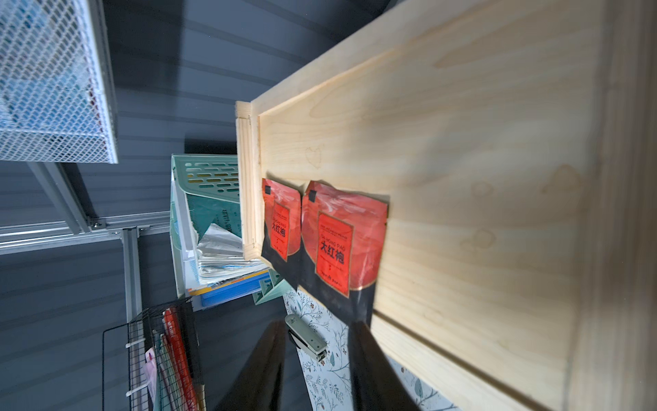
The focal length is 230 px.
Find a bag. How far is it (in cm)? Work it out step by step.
Pixel: (343, 219)
Edge pixels: (328, 309), (347, 192)
Span in pixels = sqrt((347 - 328)^2 + (309 - 192)^2) = 119 px
Real span: about 8.6 cm
Distance from the camera = focal length * real span / span in pixels = 230 * 8.6 / 119 = 16.6 cm
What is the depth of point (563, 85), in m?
0.075
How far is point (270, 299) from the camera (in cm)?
69.1
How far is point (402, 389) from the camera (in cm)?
6.1
